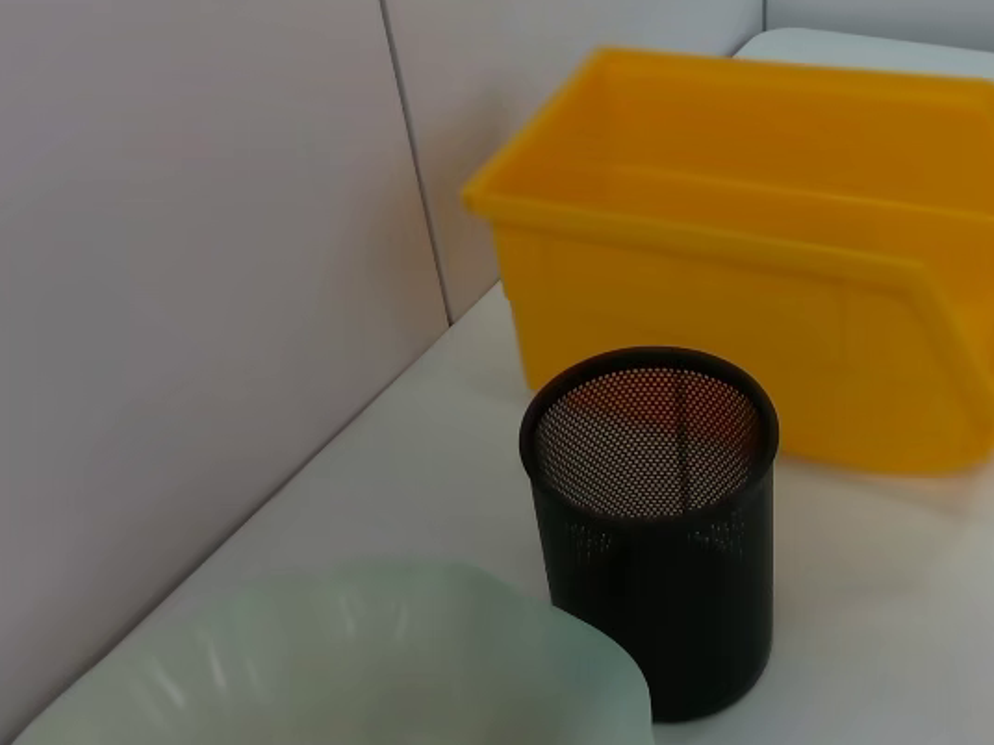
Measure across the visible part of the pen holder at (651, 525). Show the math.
Physical size ≈ 7.5 cm
Edge pixels: (540, 534), (772, 534)
Apparent size = 772 - 540 = 232 px
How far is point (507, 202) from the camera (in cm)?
44.7
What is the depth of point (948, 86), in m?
0.481
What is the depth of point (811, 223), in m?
0.540
